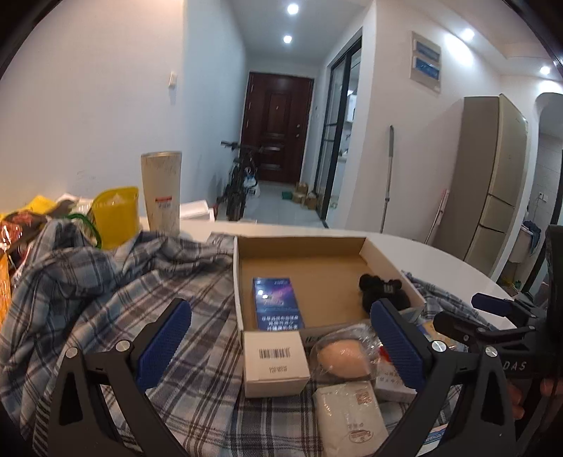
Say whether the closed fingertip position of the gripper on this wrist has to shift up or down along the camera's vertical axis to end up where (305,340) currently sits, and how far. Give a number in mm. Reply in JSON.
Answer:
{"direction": "down", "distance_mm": 72}

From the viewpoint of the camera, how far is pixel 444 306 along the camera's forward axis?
265mm

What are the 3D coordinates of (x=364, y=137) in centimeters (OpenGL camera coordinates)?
(58.6, 70.1, -132.5)

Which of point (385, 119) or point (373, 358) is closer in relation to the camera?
point (373, 358)

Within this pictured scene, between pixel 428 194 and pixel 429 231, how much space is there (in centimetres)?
34.3

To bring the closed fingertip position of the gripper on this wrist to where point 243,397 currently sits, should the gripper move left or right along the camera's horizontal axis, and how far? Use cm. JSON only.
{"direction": "left", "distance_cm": 3.4}

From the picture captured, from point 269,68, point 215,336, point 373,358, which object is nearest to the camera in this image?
point 373,358

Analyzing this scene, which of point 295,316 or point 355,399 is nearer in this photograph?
point 355,399

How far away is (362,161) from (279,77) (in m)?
3.149

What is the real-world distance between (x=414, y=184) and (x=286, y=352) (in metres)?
1.758

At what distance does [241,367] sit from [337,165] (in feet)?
8.637

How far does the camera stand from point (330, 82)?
8.399ft

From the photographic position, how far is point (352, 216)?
1.570m

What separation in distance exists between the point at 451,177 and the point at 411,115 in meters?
0.691

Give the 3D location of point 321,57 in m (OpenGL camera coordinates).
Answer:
(0.659, 2.956, -2.599)

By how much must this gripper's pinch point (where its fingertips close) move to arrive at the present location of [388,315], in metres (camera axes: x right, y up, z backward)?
(0.051, -0.002, 0.041)

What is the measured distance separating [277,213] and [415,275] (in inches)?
96.06

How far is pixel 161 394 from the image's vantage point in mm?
134

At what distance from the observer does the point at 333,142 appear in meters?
2.330

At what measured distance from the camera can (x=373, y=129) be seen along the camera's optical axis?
1.290m

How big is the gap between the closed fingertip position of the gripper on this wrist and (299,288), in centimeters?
18.0

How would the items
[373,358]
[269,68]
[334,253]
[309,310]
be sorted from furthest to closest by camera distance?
1. [269,68]
2. [334,253]
3. [309,310]
4. [373,358]

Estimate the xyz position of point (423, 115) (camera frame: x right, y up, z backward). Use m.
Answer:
(1.106, 0.949, -1.212)

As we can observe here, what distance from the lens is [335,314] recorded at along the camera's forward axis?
265 mm

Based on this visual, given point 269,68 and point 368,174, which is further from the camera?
point 269,68

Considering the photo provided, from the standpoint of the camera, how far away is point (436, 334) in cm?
18.4

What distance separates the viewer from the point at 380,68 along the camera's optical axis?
1.075 metres
